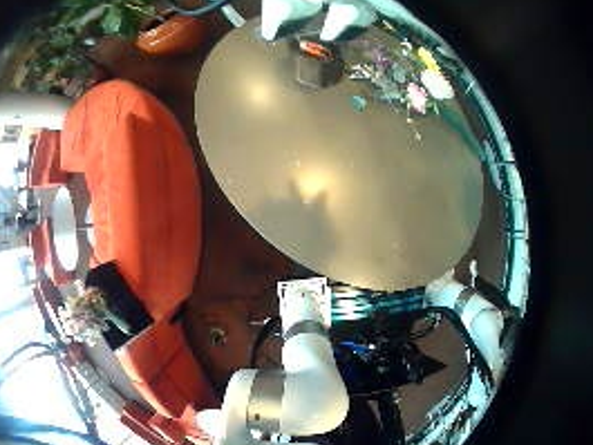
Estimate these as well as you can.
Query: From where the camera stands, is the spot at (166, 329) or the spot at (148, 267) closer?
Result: That would be the spot at (148, 267).
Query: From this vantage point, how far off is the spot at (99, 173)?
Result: Its depth is about 573 millimeters.
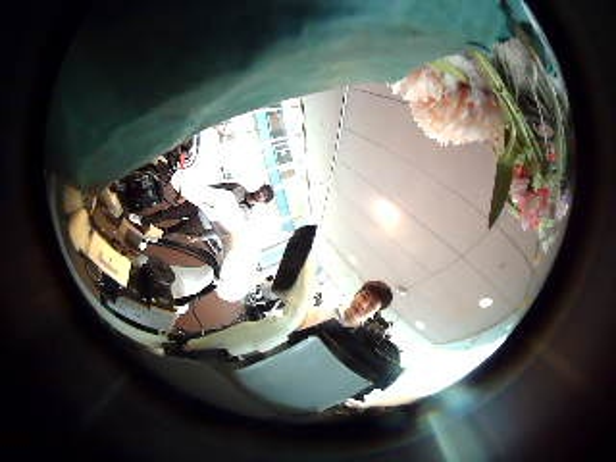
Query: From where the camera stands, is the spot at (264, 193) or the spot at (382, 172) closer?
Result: That would be the spot at (264, 193).
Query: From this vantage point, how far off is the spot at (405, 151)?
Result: Its depth is about 1454 millimeters.
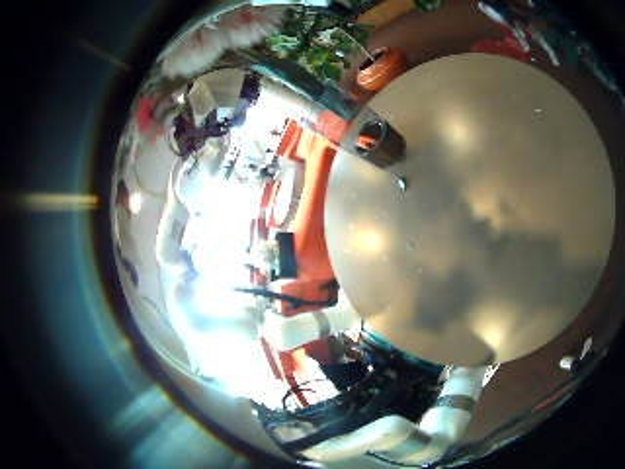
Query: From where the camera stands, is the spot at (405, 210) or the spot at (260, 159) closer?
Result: That would be the spot at (405, 210).
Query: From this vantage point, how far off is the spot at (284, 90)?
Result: Its depth is about 1905 millimeters.
